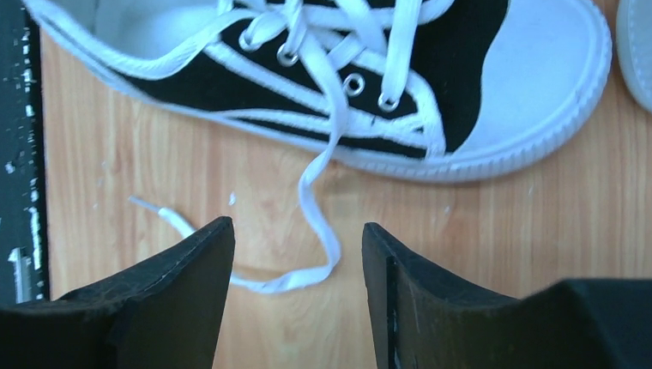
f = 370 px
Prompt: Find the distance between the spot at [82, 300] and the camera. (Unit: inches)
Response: 2.8in.

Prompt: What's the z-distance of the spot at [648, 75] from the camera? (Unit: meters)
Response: 0.156m.

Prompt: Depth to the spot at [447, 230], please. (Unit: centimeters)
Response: 19.3cm.

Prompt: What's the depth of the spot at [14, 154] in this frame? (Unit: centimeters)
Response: 24.6cm.

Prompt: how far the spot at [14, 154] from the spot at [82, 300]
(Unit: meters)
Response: 0.246m.

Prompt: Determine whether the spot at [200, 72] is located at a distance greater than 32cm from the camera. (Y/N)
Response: N.

